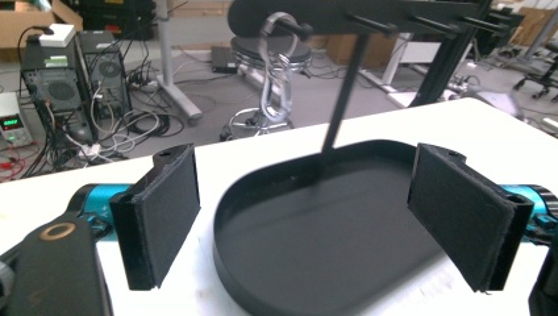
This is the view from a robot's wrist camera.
The additional distance from the camera to pixel column 411, row 138, beyond pixel column 516, row 282, is 7.2 inches.
A string stretched from pixel column 123, row 102 to pixel column 512, row 220 would measure 62.4 inches.
Of pixel column 512, row 220 and pixel column 342, row 103, the lower depth value goes to pixel column 512, row 220.
The distance between the lens and pixel column 441, row 292 is 9.7 inches.
The scene depth at pixel column 123, row 102 is 54.7 inches.
Pixel column 112, row 62 is at a depth of 50.6 inches.
